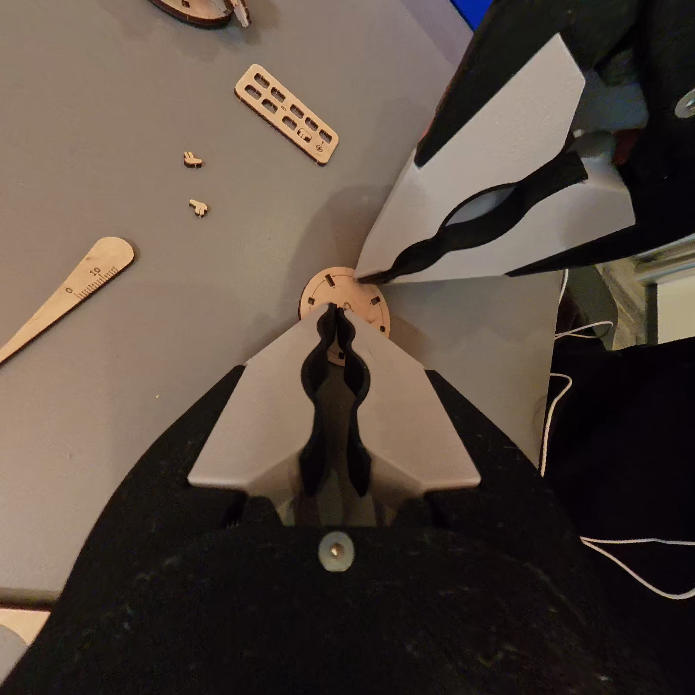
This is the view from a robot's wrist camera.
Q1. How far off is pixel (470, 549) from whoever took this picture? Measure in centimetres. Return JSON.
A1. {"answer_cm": 5.2}

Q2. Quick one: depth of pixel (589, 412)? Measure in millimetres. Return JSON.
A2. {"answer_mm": 237}

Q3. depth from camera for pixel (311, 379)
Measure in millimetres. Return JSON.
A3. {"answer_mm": 96}

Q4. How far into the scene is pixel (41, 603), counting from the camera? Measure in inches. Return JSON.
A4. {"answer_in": 3.5}

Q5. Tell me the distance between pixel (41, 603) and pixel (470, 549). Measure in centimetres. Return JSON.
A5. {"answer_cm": 12.4}

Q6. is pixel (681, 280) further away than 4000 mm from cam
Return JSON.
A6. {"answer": false}

